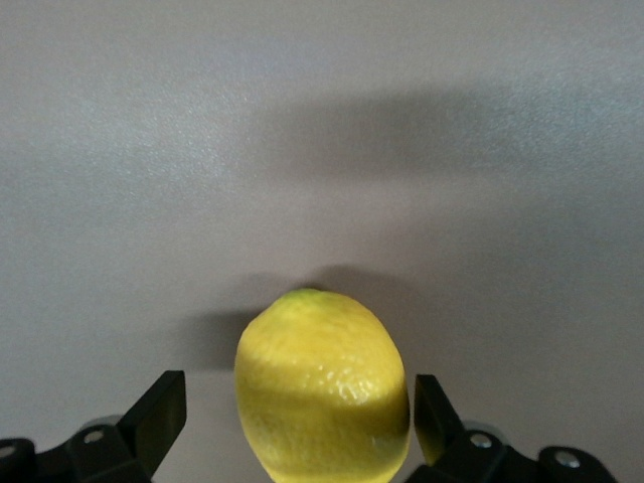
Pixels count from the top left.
Teleop question: on the wrist feed, do I drive up or down to aim at the lemon located at column 322, row 386?
up
How far do I shift left or right to line up with the lemon located at column 322, row 386 (cm)?
right by 1 centimeter
